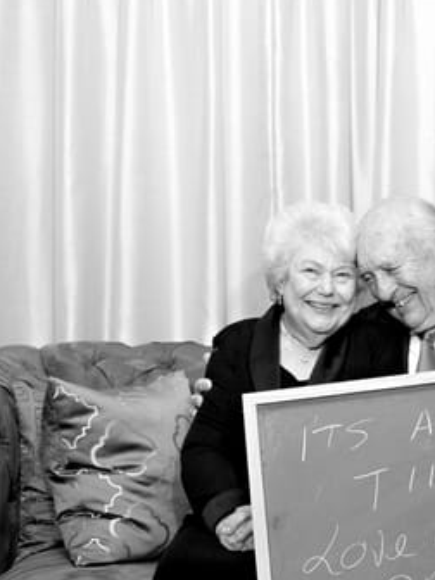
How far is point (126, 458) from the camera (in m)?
2.070
